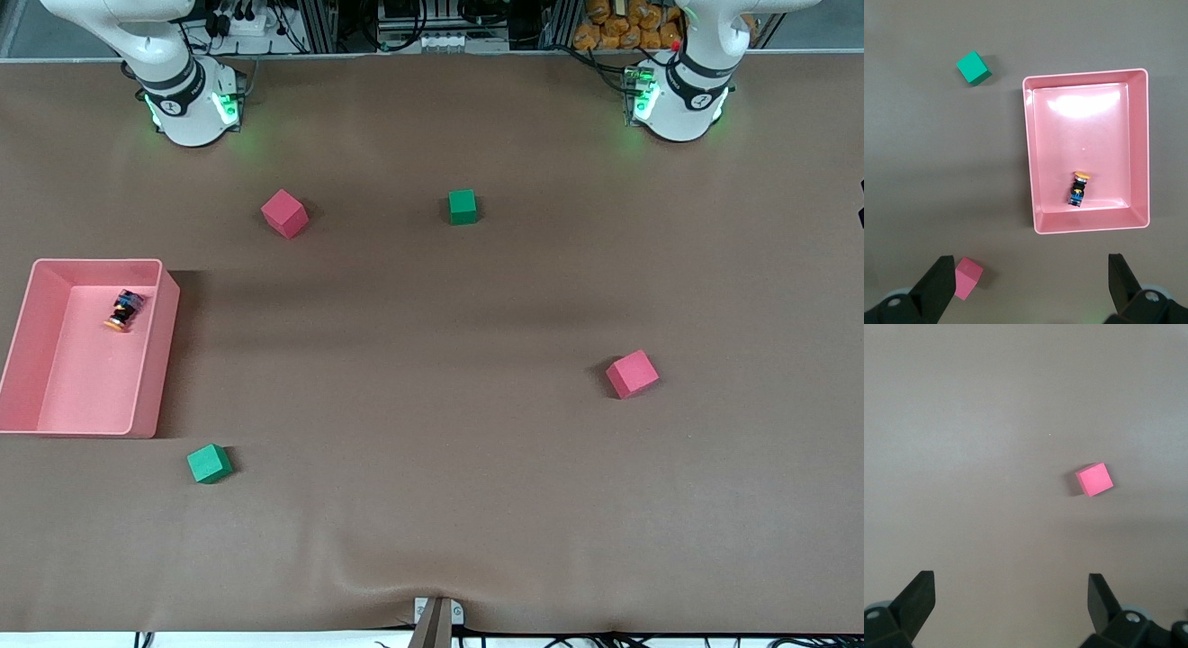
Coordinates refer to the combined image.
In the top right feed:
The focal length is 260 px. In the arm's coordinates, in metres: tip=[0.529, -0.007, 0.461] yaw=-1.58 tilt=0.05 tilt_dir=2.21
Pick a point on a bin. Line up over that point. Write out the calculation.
Bin: at (1033, 169)
Where the gripper would land: (1051, 159)
Gap right in the picture ~ -0.037 m
Gap up in the picture ~ -0.013 m
Picture right, in the arm's axes = (cos(yaw), sin(yaw)) = (cos(-1.58), sin(-1.58)) = (-0.009, -1.000)
Picture up, in the arm's axes = (-sin(yaw), cos(yaw)) = (1.000, -0.009)
Move = gap right * picture right + gap up * picture up = -0.037 * (-0.009, -1.000) + (-0.013) * (1.000, -0.009) = (-0.013, 0.037) m
Goal = tip + move = (0.529, -0.007) + (-0.013, 0.037) = (0.516, 0.030) m
Distance to move = sqrt((-0.013)**2 + 0.037**2) = 0.039 m
Already lined up (within 0.02 m)? 0.039 >= 0.02, so no
